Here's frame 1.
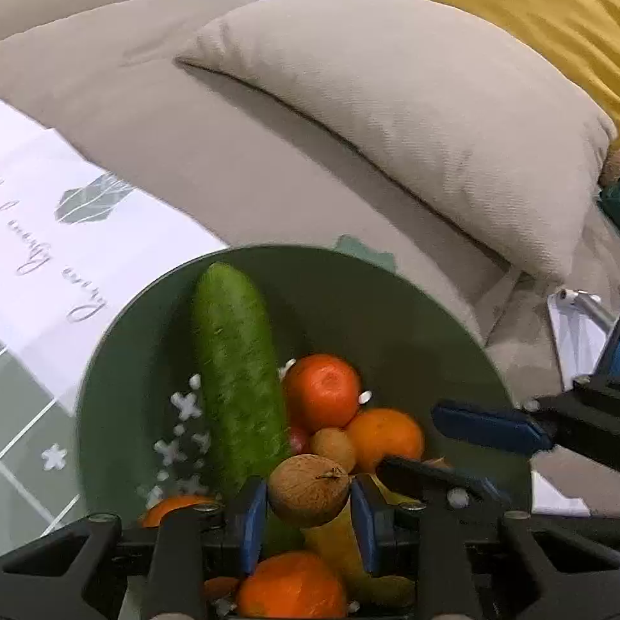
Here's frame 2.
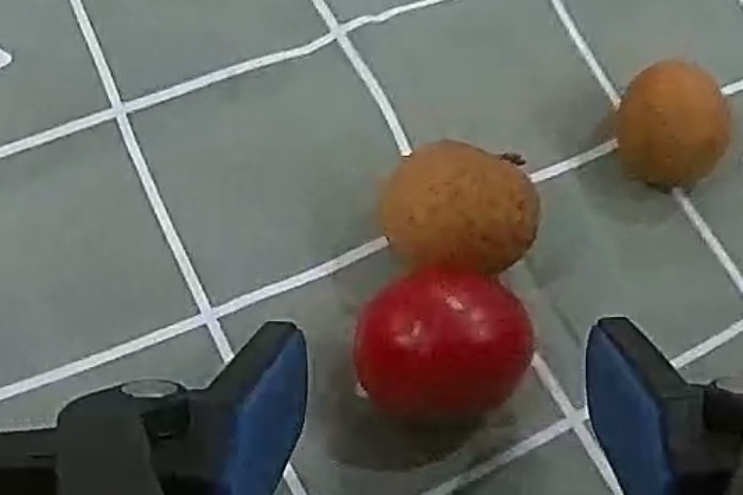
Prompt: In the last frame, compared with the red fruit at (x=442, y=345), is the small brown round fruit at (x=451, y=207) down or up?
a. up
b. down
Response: a

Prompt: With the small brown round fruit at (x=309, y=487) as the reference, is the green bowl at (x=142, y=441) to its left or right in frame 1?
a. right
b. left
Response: b

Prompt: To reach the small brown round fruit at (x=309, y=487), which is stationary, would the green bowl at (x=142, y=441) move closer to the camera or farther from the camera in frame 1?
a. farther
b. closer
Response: b

